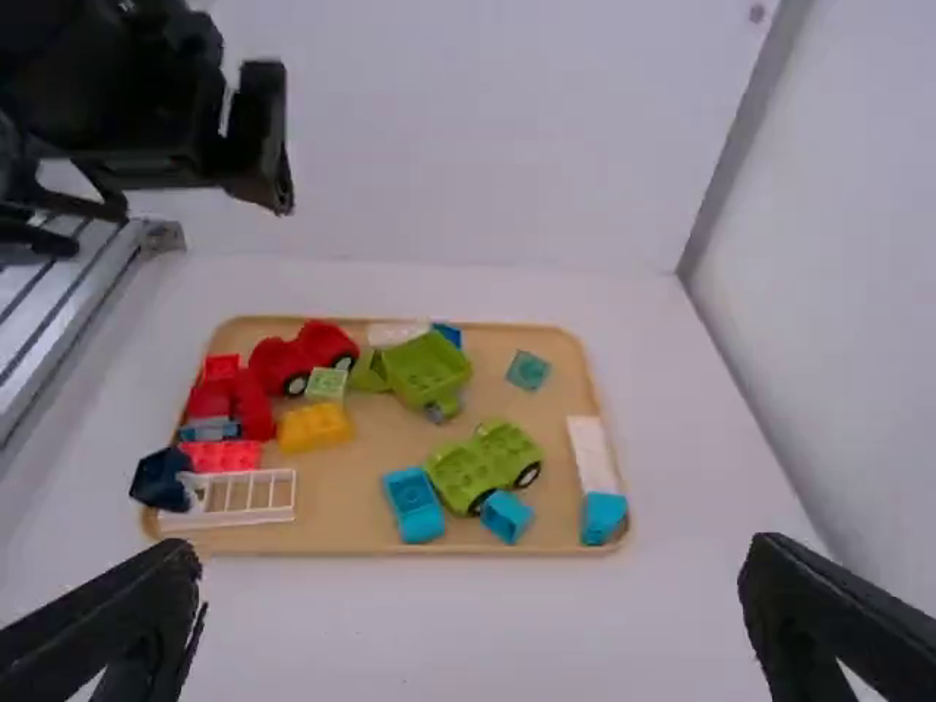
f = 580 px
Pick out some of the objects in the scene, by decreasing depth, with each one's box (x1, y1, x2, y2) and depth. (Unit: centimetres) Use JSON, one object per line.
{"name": "white toy block", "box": [367, 320, 431, 348], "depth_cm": 59.4}
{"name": "blue toy block", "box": [506, 350, 551, 392], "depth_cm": 57.1}
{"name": "red toy block", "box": [202, 354, 240, 382], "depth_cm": 52.2}
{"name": "red toy car", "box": [249, 320, 360, 398], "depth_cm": 52.1}
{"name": "green toy dump bed", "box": [383, 331, 471, 408], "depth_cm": 52.1}
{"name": "white toy block", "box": [567, 415, 622, 494], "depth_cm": 51.8}
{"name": "teal toy block", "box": [306, 367, 348, 404], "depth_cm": 51.7}
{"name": "yellow toy block", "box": [278, 402, 354, 453], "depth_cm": 48.7}
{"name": "red toy block", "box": [234, 369, 276, 442], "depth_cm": 48.3}
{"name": "blue toy block", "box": [178, 417, 241, 442], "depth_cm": 47.9}
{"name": "green toy car", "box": [424, 420, 543, 516], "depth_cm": 47.7}
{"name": "red toy block", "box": [178, 440, 262, 472], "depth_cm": 46.3}
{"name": "wooden tray", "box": [174, 316, 623, 556], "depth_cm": 45.3}
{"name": "blue toy block", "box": [382, 467, 445, 544], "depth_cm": 44.5}
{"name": "white toy block", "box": [158, 468, 297, 534], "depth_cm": 44.3}
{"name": "blue toy block", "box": [581, 491, 627, 546], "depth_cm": 43.8}
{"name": "blue toy block", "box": [480, 490, 534, 546], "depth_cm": 42.9}
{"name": "blue toy block", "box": [129, 446, 193, 512], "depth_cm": 39.8}

